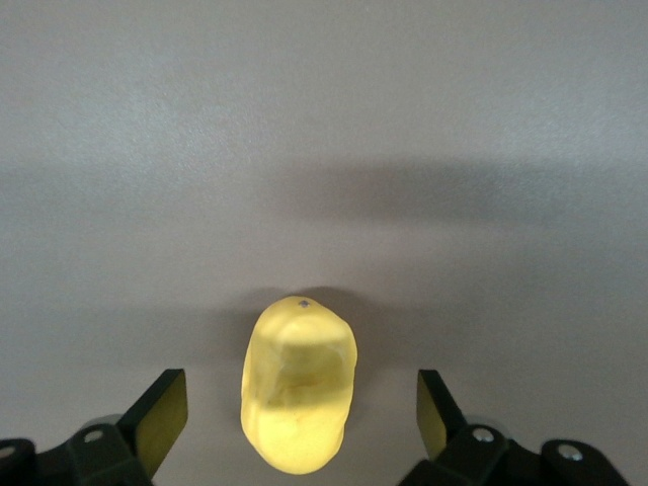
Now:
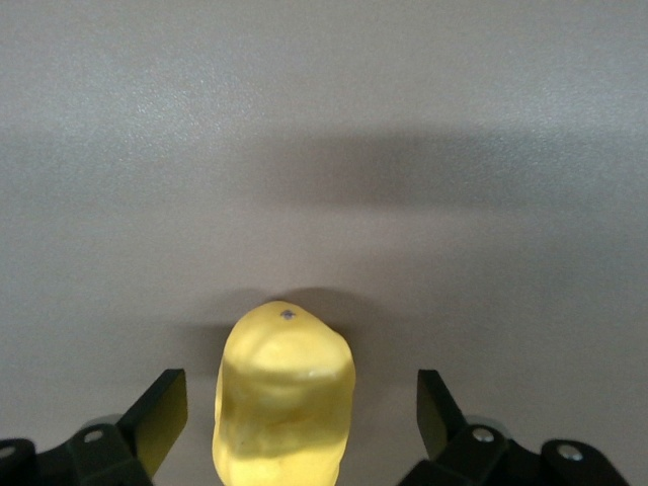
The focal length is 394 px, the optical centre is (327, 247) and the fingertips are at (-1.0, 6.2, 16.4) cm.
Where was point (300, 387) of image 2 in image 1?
[315, 358]
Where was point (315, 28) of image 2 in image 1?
[326, 84]
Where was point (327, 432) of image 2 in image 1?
[335, 395]
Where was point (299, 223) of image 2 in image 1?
[312, 234]
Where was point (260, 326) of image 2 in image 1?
[283, 312]
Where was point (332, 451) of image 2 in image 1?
[339, 411]
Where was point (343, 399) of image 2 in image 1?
[348, 369]
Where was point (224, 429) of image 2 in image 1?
[253, 393]
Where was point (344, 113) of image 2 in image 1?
[349, 147]
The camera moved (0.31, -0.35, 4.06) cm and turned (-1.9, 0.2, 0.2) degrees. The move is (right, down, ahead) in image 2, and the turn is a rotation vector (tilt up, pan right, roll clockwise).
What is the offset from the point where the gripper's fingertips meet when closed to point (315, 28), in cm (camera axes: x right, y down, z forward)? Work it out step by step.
Match in image 1: (326, 84)
Lens distortion: small
With the camera's turn undone = (326, 84) rotated by (1.9, -0.2, -0.2) degrees = (324, 68)
Shift in y = 68 - 28 = 40 px
Pixels from centre = 68 - 247 = -179 px
Depth = (focal length * move down - pixels from centre * move ahead) / shift = (394 * (-0.35) - (-179) * 4.06) / 40 = (-137.9 - (-726.74)) / 40 = 588.84 / 40 = 14.7 cm
Right of the camera = (x - centre x) * depth / focal length = (315 - 327) * 14.7 / 394 = -0.4 cm
Down from the camera = (y - centre y) * depth / focal length = (28 - 247) * 14.7 / 394 = -8.2 cm
From the fingertips = (right, down, depth) - fingertips = (-0.4, -8.2, 14.7) - (-1.0, 6.2, 16.4) = (0.6, -14.4, -1.7) cm
Between the fingers? no
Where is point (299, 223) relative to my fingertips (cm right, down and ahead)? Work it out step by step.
Match in image 1: (312, 234)
Lens distortion: small
With the camera's turn undone = (312, 234) rotated by (1.9, -0.2, -0.2) degrees = (311, 221)
Shift in x = 311 - 299 = 12 px
Pixels from centre = 311 - 327 = -16 px
Depth = (focal length * move right - pixels from centre * move ahead) / shift = (394 * 0.31 - (-16) * 4.06) / 12 = (122.14 - (-64.96)) / 12 = 187.1 / 12 = 15.6 cm
Right of the camera = (x - centre x) * depth / focal length = (299 - 327) * 15.6 / 394 = -1.1 cm
Down from the camera = (y - centre y) * depth / focal length = (223 - 247) * 15.6 / 394 = -1.0 cm
From the fingertips = (right, down, depth) - fingertips = (-1.1, -1.0, 15.6) - (-1.0, 6.2, 16.4) = (-0.1, -7.2, -0.8) cm
Between the fingers? no
